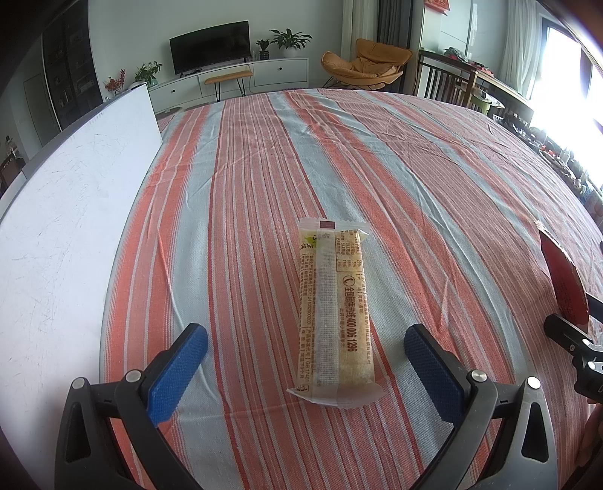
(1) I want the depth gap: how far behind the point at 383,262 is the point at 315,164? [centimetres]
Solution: approx. 6.5 centimeters
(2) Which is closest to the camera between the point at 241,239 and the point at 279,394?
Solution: the point at 279,394
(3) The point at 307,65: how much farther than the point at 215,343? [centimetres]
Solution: approx. 180.3 centimeters
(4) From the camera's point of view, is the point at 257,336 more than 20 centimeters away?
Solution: no
